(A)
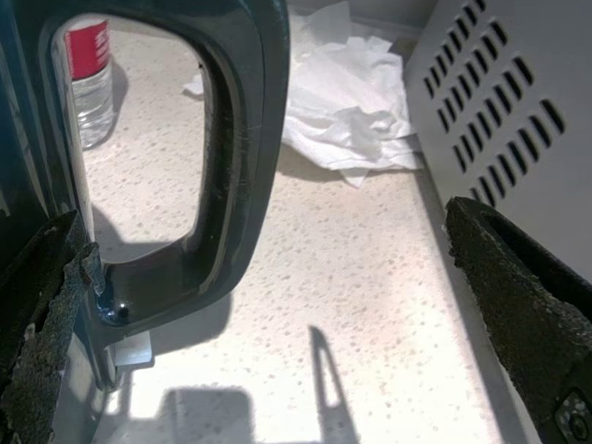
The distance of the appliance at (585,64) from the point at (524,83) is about 4 cm.
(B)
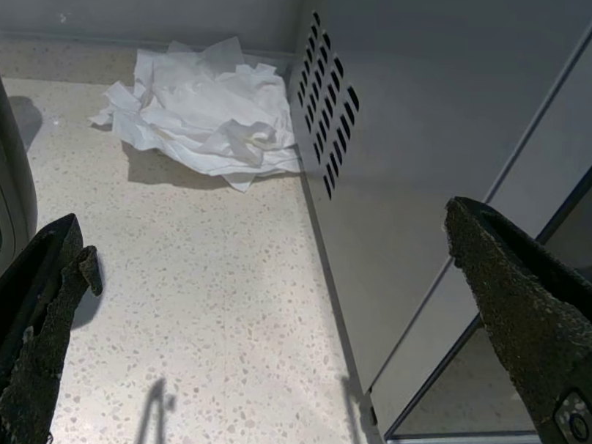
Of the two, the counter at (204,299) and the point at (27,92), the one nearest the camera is the counter at (204,299).
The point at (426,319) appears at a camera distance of 20 cm.
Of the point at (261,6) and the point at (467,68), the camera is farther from the point at (261,6).
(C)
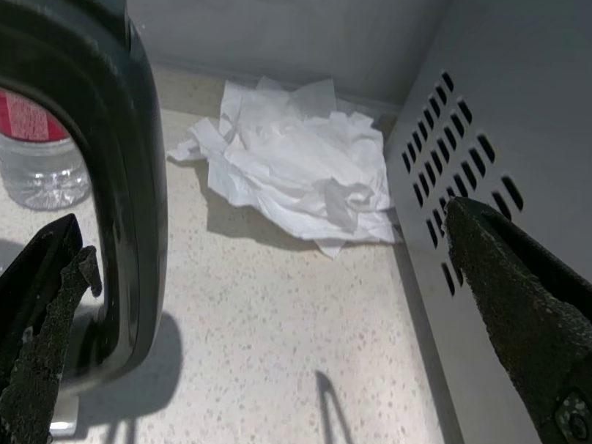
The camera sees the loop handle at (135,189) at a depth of 11 cm.
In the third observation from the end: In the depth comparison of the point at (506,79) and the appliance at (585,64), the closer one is the appliance at (585,64).
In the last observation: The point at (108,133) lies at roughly 9 cm from the camera.
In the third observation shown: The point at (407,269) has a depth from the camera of 38 cm.
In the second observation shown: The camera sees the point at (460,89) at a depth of 18 cm.
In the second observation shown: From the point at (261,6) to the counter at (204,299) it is 31 cm.
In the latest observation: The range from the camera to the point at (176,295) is 30 cm.
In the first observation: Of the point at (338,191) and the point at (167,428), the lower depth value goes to the point at (167,428).
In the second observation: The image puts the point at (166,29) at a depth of 48 cm.
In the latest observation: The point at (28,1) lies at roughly 7 cm from the camera.
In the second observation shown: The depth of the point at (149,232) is 35 cm.
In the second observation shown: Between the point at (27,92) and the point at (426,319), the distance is 41 cm.
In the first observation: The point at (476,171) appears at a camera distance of 32 cm.
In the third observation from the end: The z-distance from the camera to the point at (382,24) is 46 cm.
